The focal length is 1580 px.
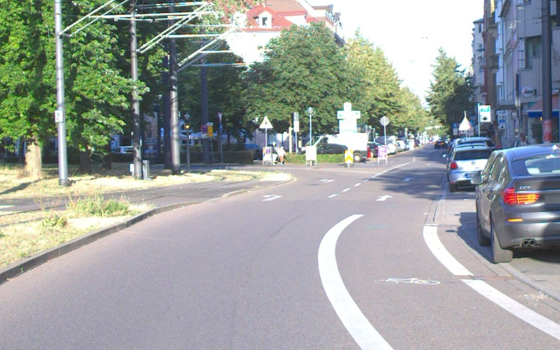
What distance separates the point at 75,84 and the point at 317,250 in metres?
31.0

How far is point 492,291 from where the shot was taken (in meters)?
17.3

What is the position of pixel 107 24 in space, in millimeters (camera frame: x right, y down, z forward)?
(-6120, -5312, 56411)

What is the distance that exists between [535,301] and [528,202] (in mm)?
4680

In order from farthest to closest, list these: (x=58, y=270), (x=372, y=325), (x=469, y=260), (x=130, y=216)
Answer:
(x=130, y=216) > (x=469, y=260) > (x=58, y=270) > (x=372, y=325)

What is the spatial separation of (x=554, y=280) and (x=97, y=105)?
1576 inches

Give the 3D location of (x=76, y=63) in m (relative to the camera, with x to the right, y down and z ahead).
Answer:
(-6.82, -3.70, 53.08)

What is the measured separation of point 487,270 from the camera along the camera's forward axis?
20.1m

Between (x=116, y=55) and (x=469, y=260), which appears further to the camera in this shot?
(x=116, y=55)

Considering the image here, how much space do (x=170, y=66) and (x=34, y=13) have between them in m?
12.3

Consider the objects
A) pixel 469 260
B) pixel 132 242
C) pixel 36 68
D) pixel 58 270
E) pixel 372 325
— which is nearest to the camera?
pixel 372 325

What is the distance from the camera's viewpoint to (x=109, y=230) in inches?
1019

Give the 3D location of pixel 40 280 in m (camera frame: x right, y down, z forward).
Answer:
(-2.70, 1.19, 17.90)

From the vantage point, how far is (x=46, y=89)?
56.0 m

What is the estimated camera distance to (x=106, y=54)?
184 feet

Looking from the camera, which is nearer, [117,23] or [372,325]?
[372,325]

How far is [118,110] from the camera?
187ft

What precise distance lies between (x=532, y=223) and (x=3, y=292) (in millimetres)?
7484

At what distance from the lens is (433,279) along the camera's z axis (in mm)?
18853

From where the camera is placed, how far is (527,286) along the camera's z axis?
18.0 m

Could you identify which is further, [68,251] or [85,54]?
[85,54]

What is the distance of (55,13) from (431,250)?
35.1 meters

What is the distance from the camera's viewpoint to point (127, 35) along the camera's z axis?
194 feet
